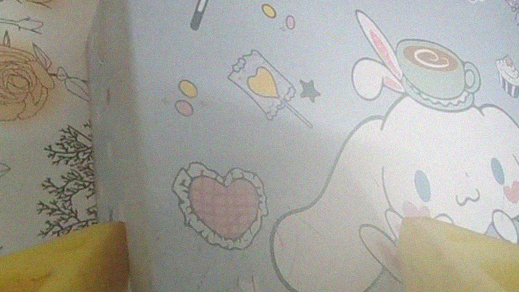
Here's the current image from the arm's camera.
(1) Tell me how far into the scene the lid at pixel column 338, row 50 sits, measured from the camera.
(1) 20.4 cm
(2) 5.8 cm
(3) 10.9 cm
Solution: 3
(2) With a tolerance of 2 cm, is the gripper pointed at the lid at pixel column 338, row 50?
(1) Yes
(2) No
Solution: 2
